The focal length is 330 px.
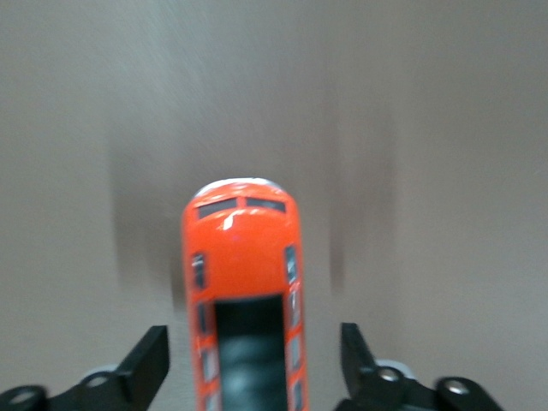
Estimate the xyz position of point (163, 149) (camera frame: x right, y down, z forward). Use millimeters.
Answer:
(-57, -30, 166)

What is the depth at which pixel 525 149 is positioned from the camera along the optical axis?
0.631ft

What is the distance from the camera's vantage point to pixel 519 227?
0.639ft

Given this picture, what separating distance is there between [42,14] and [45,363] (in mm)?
169

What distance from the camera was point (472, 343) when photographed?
0.195m

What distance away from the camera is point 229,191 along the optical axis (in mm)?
139

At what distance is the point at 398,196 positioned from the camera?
18.4 centimetres

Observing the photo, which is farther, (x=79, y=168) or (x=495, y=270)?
(x=495, y=270)

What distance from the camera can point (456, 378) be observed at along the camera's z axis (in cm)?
10.1

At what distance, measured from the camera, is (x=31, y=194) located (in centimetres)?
15.9

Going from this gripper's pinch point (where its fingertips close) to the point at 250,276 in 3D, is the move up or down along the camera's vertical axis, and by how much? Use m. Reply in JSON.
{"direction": "up", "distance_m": 0.035}

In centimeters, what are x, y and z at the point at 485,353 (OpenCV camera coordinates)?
(12.5, 8.6, 19.7)

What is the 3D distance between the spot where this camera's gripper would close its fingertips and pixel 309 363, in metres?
0.041

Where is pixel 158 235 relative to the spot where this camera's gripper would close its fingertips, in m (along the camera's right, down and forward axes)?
(-0.049, -0.049, 0.004)

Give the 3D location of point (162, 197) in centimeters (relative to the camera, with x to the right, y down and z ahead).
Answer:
(-5.8, -0.6, 16.7)

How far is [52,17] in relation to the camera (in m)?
0.155

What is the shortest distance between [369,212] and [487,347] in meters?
0.112

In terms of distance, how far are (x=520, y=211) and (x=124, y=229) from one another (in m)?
0.222

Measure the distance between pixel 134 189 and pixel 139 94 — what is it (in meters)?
0.047

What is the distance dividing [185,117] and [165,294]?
0.091 metres

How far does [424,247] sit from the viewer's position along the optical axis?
18.8cm

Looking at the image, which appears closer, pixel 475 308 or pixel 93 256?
pixel 93 256

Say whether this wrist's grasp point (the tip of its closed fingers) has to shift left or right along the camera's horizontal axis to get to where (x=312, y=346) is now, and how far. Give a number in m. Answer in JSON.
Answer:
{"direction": "right", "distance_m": 0.030}

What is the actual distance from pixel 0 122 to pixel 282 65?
0.138 metres

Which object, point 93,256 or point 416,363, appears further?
point 416,363
